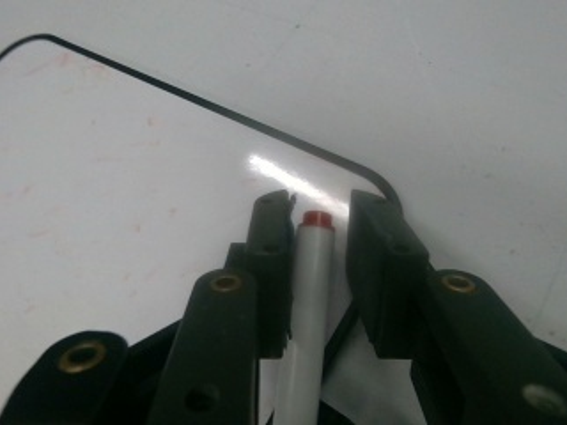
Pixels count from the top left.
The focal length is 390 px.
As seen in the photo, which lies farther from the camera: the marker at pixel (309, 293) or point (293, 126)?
Point (293, 126)
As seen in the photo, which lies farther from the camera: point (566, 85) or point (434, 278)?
Point (566, 85)
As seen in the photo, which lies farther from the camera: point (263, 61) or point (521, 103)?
Point (263, 61)
